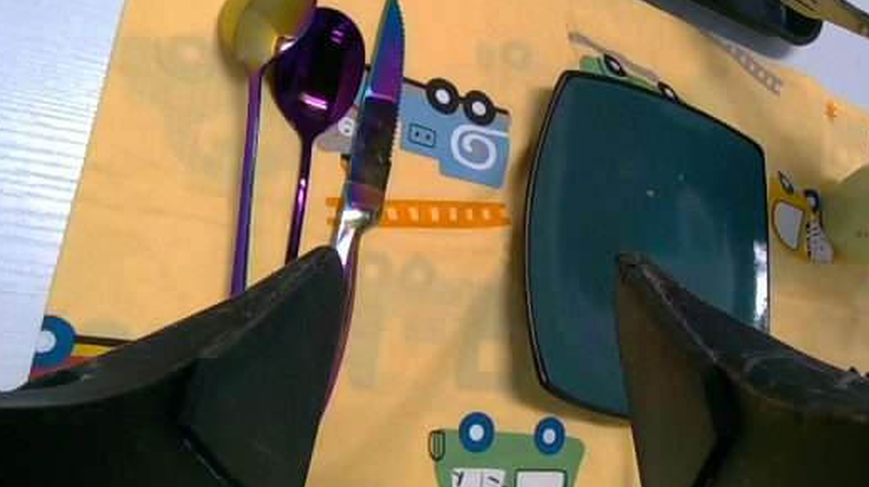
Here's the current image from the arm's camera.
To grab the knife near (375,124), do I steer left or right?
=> left
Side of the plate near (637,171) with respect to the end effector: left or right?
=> right
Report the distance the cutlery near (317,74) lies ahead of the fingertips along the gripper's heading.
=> 13.3 centimeters
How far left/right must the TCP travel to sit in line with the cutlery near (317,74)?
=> left: 7.3 centimeters
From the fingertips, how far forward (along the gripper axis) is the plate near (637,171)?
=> 16.7 centimeters
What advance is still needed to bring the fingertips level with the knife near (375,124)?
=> 13.7 centimeters
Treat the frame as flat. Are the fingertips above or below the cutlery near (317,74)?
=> below
